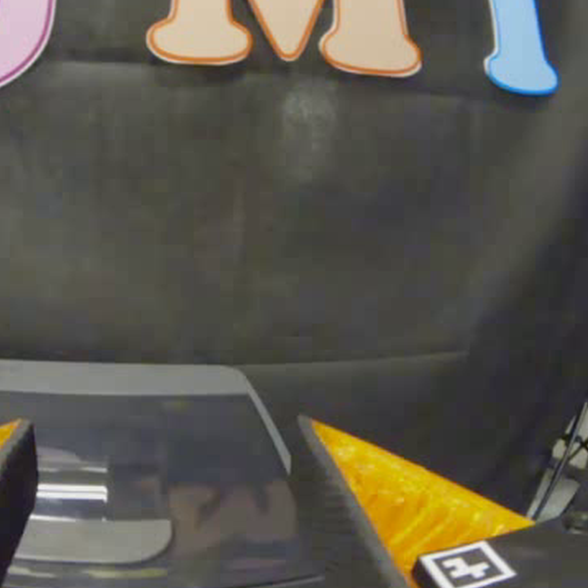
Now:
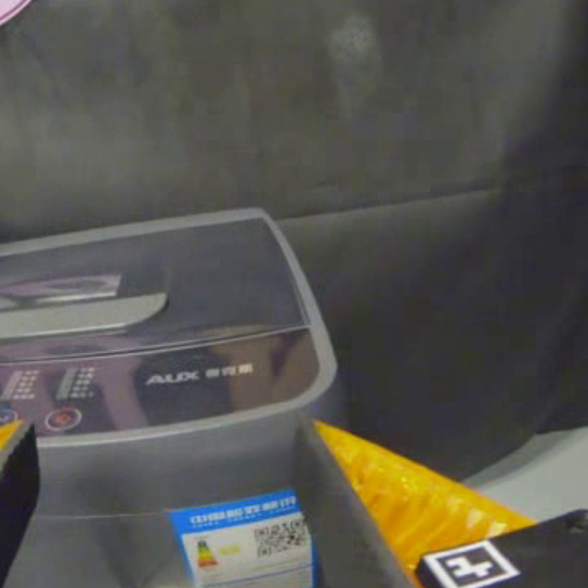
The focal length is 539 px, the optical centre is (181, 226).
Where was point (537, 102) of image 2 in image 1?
[522, 260]
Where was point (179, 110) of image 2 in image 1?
[163, 233]
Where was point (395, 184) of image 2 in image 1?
[367, 335]
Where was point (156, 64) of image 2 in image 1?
[149, 177]
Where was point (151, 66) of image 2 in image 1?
[143, 178]
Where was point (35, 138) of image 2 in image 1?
out of view
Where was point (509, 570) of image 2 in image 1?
on the gripper
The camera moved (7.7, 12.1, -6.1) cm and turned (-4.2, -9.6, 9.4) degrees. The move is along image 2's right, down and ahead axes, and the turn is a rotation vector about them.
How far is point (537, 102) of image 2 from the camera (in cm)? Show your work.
Same point in image 1: (522, 260)
Lens distortion: too large to triangulate
Depth by eye ≈ 61.4 cm
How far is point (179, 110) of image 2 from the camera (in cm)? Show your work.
Same point in image 1: (163, 233)
Lens distortion: too large to triangulate
Depth by eye ≈ 63.1 cm
